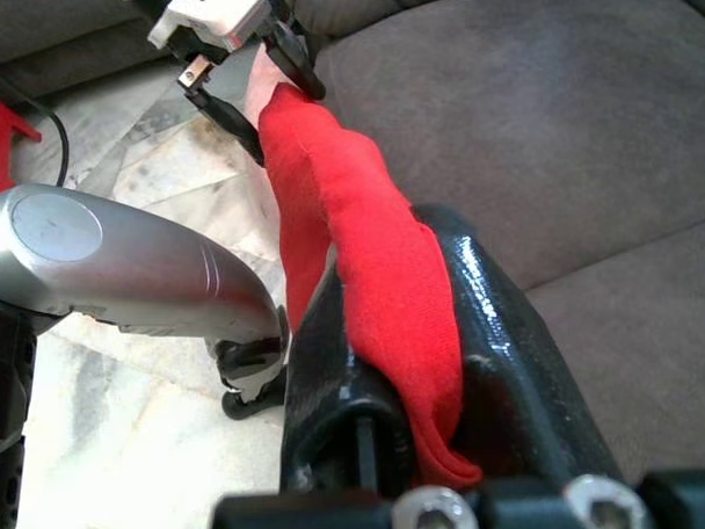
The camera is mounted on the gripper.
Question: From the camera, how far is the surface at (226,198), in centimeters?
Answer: 117.0 cm

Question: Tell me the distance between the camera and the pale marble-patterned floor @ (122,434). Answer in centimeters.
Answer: 90.3 cm

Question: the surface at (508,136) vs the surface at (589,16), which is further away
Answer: the surface at (589,16)

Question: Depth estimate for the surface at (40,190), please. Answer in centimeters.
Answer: 29.8 cm

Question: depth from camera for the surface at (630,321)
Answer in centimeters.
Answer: 42.1 cm

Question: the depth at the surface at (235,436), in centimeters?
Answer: 86.3 cm

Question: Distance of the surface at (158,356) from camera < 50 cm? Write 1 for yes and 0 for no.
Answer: 0

